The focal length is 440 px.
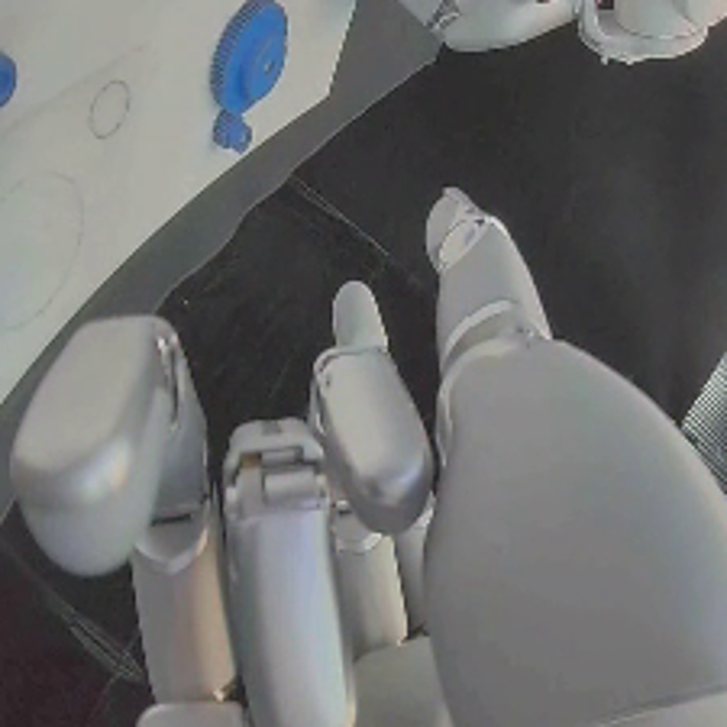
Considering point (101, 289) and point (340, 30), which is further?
point (340, 30)

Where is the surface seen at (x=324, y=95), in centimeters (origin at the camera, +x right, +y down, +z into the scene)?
(-4.7, -21.3, 41.2)

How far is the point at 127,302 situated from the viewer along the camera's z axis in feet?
0.919

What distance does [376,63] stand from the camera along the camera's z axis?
493 millimetres

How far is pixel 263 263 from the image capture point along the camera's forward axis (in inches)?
34.79

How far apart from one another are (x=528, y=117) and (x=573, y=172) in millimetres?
156

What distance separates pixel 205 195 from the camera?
0.312 meters

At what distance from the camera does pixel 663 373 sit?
105.8cm

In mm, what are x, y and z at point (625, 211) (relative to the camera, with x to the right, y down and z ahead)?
(637, -315, 921)

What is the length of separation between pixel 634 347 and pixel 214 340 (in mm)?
1054

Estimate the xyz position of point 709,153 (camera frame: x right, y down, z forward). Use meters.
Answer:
(0.848, -0.450, 0.815)

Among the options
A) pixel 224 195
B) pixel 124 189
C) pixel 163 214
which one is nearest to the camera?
pixel 124 189

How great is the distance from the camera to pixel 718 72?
28.83 inches

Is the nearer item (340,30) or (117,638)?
(340,30)

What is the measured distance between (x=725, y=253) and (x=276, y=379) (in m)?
1.172

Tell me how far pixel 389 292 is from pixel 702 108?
0.867 metres

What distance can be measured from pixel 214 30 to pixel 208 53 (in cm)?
1.1

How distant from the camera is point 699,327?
0.986m

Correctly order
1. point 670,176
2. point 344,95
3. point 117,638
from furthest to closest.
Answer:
1. point 670,176
2. point 117,638
3. point 344,95

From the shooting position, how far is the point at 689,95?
77.7 centimetres

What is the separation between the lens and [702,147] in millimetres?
814

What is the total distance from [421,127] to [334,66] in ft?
1.941
